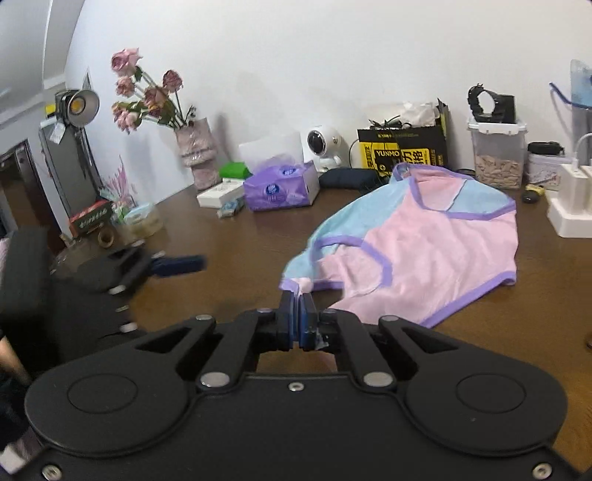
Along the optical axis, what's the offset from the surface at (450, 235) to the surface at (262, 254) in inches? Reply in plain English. by 4.2 inches
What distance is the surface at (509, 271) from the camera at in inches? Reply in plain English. Close to 8.9 inches.
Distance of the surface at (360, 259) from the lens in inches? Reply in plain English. 12.9 inches, roughly.
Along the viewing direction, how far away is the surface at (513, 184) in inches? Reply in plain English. Around 14.9 inches.
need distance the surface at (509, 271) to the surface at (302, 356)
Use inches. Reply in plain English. The distance is about 9.1 inches.
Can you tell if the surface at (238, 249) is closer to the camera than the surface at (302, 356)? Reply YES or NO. NO
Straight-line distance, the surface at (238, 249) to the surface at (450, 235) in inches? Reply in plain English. I get 12.6 inches.
